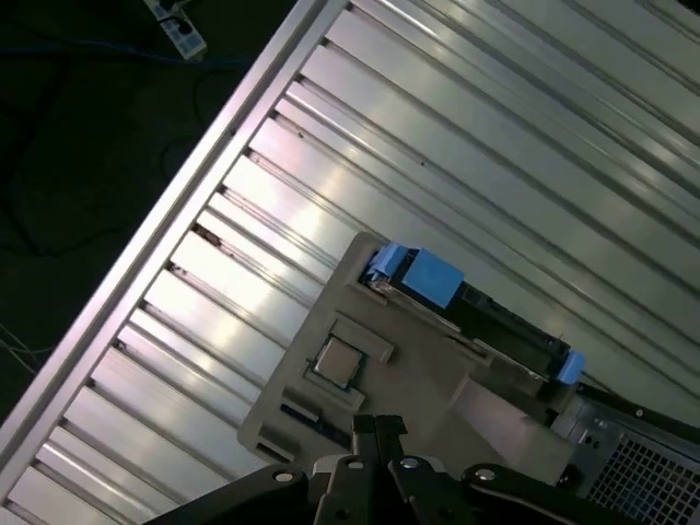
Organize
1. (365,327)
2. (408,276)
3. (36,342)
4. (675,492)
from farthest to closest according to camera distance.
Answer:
(36,342) → (365,327) → (675,492) → (408,276)

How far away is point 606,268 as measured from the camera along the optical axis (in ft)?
1.264

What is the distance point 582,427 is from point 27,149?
1.438 meters

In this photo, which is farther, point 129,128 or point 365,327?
point 129,128

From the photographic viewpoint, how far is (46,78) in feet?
3.906

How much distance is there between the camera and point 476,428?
30.6 centimetres

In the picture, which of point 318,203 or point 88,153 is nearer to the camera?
point 318,203

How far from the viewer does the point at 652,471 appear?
0.902ft

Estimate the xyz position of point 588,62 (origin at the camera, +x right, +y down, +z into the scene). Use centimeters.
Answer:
(22.1, -18.7, 39.2)

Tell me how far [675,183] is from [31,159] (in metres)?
1.437

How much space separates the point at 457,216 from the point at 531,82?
0.460 ft

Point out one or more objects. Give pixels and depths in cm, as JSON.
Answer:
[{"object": "small square chip", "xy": [340, 362], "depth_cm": 35.7}, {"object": "disk", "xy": [503, 322], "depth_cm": 22.3}]

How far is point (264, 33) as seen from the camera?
48.65 inches

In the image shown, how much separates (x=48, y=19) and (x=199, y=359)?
4.315 feet

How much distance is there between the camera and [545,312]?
38.2cm

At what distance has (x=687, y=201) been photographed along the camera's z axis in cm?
38.9

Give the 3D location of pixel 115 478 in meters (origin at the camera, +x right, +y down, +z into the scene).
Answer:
(-0.196, 0.179, 0.363)

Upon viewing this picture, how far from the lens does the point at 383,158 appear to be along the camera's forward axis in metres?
0.383
